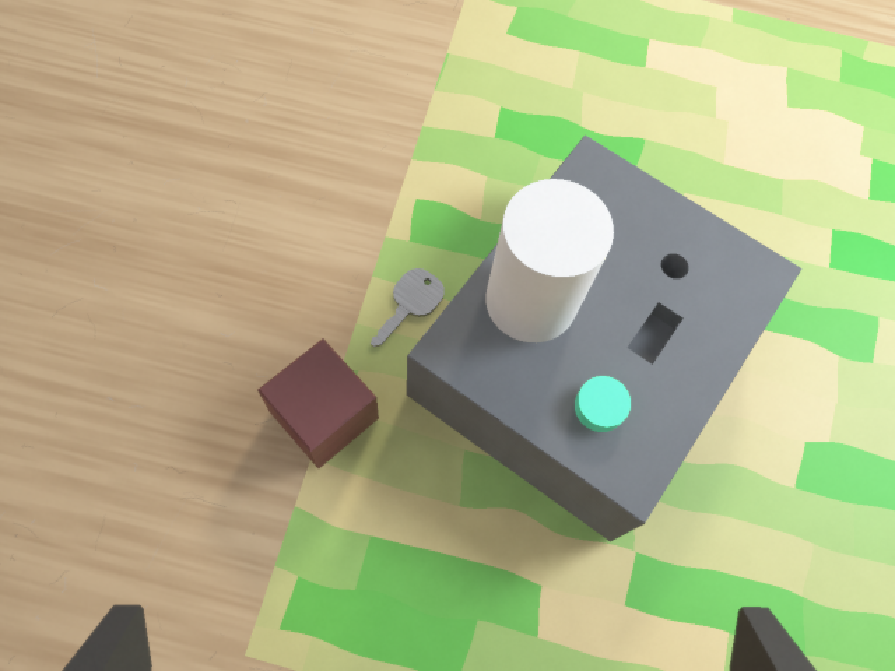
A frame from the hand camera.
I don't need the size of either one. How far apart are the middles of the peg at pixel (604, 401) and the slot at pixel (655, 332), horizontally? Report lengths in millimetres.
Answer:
43 millimeters
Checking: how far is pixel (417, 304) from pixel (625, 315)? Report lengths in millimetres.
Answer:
109 millimeters
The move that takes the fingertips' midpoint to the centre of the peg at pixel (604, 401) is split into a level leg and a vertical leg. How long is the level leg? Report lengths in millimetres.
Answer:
118 millimeters
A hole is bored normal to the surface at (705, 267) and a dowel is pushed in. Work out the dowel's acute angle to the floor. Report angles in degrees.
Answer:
90°
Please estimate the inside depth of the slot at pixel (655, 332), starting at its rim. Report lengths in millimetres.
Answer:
13 millimeters
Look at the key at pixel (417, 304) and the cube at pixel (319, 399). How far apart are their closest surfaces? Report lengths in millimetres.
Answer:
22 millimeters
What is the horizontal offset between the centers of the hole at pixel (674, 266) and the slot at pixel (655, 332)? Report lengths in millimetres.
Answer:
35 millimeters
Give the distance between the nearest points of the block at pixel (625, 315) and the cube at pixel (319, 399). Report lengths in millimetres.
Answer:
18 millimeters
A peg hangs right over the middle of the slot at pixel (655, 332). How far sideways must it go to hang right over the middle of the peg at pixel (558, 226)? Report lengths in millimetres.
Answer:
56 millimeters
